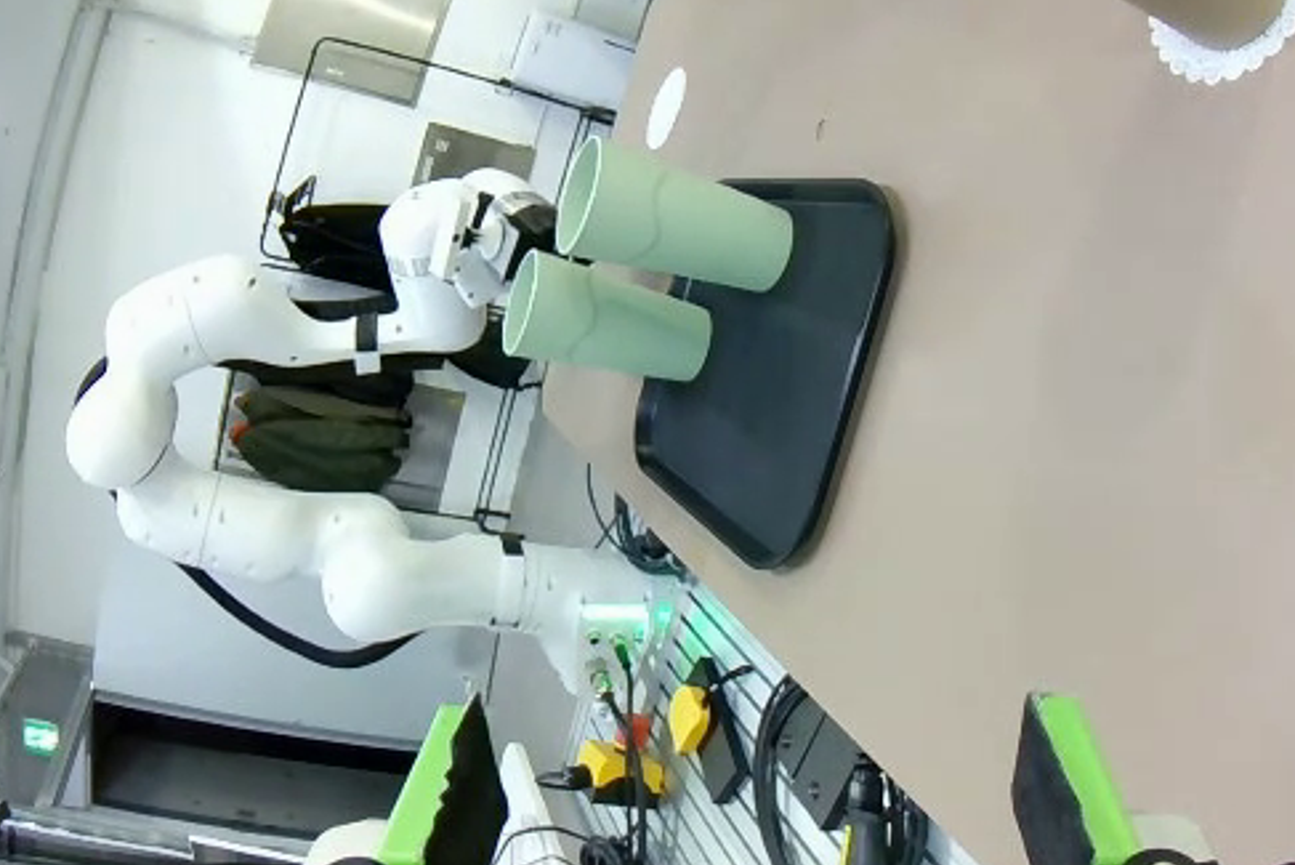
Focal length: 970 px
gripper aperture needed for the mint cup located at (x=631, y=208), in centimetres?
About 6.9 centimetres
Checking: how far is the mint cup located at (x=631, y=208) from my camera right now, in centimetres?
About 62.7 centimetres
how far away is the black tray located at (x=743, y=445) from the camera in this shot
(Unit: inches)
About 28.0 inches
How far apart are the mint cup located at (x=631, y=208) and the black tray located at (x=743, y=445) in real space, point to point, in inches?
About 7.6 inches
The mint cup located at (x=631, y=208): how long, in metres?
About 0.171 metres
